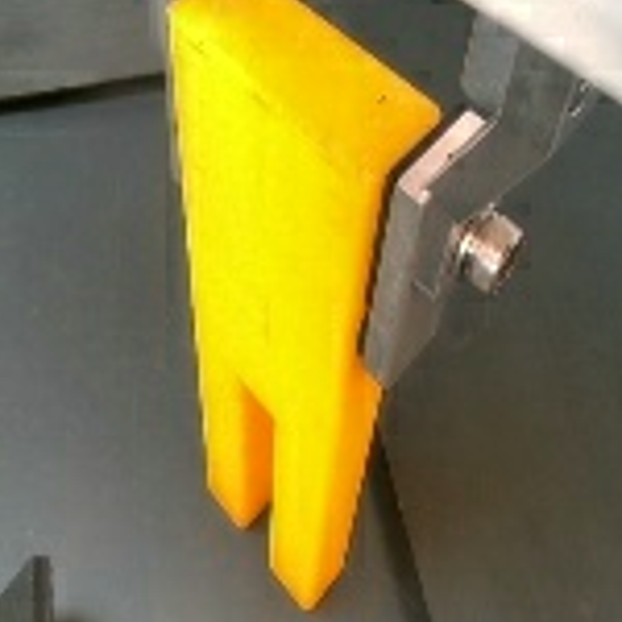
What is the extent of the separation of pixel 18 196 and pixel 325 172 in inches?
9.40

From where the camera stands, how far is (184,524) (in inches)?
9.23

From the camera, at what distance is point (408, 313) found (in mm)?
119

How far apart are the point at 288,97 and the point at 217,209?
0.111ft

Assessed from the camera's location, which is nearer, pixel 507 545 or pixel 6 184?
pixel 507 545

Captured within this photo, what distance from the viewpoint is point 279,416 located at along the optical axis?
16.7 centimetres

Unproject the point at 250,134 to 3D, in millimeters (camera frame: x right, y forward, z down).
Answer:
(-12, 125, -25)

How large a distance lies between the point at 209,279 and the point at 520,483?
4.43 inches

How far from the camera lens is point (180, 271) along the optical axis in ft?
0.952

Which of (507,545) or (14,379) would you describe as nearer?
(507,545)

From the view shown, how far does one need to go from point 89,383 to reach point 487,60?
7.96 inches

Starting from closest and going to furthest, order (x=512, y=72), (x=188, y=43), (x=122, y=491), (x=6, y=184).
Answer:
(x=512, y=72) → (x=188, y=43) → (x=122, y=491) → (x=6, y=184)

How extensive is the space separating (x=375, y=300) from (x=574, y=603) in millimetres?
114

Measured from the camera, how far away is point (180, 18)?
12.8cm

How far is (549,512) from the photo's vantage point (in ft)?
0.659

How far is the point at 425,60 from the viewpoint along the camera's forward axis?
0.284 meters

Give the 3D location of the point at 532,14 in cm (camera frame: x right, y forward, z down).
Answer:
(2.4, 7.5, -2.4)

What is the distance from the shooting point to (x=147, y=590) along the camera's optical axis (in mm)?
221

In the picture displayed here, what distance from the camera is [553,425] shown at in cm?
20.7

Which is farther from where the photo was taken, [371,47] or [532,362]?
[371,47]

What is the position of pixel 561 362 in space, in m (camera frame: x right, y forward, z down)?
(0.079, 0.211, 0.013)

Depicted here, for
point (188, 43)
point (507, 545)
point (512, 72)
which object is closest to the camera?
point (512, 72)

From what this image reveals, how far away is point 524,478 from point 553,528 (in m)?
0.015
